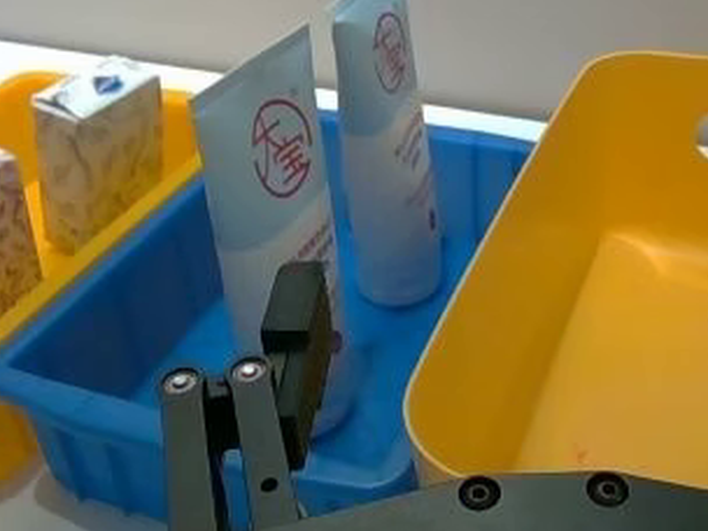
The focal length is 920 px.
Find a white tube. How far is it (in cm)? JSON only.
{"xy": [255, 117], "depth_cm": 33.6}
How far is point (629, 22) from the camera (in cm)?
62.8
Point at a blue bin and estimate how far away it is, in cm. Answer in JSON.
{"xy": [145, 315], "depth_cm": 43.2}
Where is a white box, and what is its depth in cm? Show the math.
Location: (98, 122)
Edge pixels: (39, 159), (162, 149)
Size in pixels = sqrt((162 - 39)^2 + (159 - 149)^2) = 123 px
Actual size: about 6.7 cm
Distance from the camera = focal length * actual size / size in pixels = 920 * 6.7 / 123 = 50.1 cm
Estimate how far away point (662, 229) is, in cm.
54.0
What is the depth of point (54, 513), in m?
0.382
